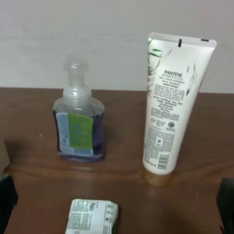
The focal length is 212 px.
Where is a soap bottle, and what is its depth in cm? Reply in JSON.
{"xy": [79, 123], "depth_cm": 31.2}
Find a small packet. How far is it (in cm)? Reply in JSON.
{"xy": [93, 216], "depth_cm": 23.9}
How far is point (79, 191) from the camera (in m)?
0.303
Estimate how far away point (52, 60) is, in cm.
57.3
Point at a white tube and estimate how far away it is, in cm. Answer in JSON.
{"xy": [175, 104], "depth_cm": 25.2}
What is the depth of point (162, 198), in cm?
29.8
